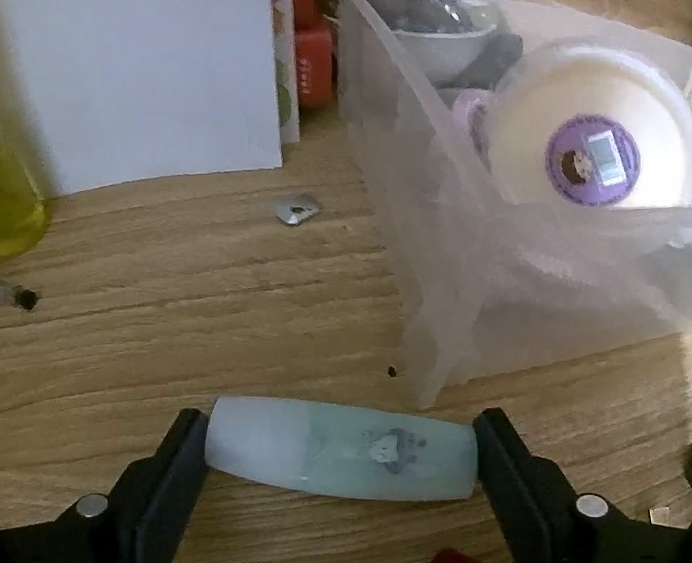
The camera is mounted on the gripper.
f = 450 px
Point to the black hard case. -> No black hard case in view.
Give the pixel coordinates of a pale blue tube. -> (x=340, y=459)
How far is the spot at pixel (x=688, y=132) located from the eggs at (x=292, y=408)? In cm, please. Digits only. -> Not visible.
At which pixel can you see a wooden desk, and how far away, in cm? -> (x=169, y=341), 14.4 centimetres
